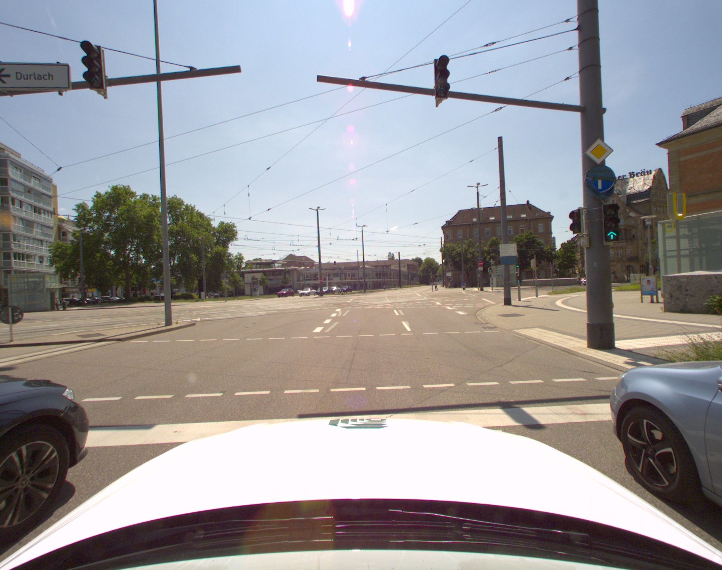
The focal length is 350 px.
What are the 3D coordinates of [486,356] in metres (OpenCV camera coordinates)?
(2.67, 1.50, 7.59)

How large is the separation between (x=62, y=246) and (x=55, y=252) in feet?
5.62

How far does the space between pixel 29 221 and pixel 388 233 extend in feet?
202

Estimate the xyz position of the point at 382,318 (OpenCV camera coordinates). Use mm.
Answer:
(1007, 1566, 16493)

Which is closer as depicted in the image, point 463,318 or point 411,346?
point 411,346

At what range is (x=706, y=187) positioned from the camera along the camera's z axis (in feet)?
81.6

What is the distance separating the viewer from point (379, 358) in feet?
24.7

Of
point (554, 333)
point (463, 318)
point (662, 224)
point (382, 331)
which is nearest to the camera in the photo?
point (554, 333)

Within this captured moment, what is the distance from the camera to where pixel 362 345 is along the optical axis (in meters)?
9.30

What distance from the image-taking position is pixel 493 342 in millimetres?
9344

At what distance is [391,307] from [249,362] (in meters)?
16.1

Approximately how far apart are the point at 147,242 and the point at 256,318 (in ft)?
164

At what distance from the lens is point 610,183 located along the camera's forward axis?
25.8ft

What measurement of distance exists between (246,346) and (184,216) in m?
65.7

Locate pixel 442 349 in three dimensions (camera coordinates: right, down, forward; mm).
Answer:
(1918, 1517, 8440)

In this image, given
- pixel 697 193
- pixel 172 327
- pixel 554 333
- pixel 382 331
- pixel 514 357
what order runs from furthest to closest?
pixel 697 193 → pixel 172 327 → pixel 382 331 → pixel 554 333 → pixel 514 357

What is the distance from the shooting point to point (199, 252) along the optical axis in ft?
215

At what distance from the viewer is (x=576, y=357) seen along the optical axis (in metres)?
7.29

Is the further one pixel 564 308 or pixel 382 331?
pixel 564 308

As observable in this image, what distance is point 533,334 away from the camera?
10.6 metres

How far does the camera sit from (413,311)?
1979cm

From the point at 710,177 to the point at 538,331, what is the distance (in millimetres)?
24620
